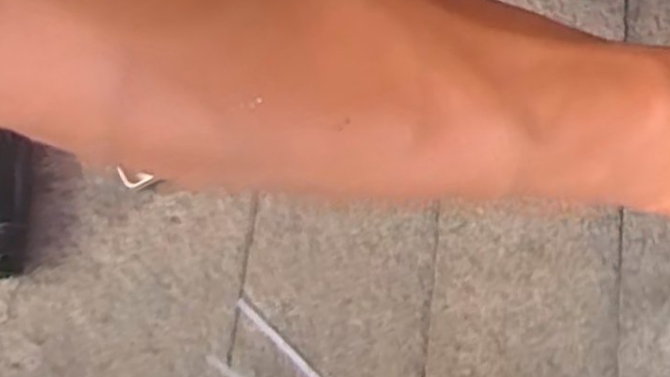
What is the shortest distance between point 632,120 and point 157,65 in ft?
0.414

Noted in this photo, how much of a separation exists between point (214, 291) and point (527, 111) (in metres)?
0.245

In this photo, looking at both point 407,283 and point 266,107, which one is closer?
point 266,107

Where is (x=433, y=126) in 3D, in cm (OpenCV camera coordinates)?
(2.6, -1.7, 19.9)

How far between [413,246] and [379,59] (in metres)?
0.222

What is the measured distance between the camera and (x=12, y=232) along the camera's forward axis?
0.404 metres

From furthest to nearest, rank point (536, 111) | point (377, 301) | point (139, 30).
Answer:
point (377, 301)
point (536, 111)
point (139, 30)

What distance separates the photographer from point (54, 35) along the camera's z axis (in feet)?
0.576

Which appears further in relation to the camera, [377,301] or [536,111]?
[377,301]

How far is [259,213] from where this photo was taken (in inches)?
16.28

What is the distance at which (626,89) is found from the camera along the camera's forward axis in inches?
7.94

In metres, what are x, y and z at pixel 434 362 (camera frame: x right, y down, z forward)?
(0.052, 0.090, 0.390)

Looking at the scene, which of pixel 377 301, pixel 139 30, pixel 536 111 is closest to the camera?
pixel 139 30

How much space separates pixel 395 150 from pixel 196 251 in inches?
9.13

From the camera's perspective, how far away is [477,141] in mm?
202

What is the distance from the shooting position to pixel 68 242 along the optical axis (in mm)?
416

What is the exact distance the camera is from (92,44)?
0.175 metres

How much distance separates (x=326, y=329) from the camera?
39.8 centimetres

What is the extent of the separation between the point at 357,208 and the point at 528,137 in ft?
0.701

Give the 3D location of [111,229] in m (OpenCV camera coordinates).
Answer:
(-0.118, 0.021, 0.415)

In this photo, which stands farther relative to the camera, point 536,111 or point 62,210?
point 62,210

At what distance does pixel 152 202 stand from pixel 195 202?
2.3cm

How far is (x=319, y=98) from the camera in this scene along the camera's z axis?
191mm
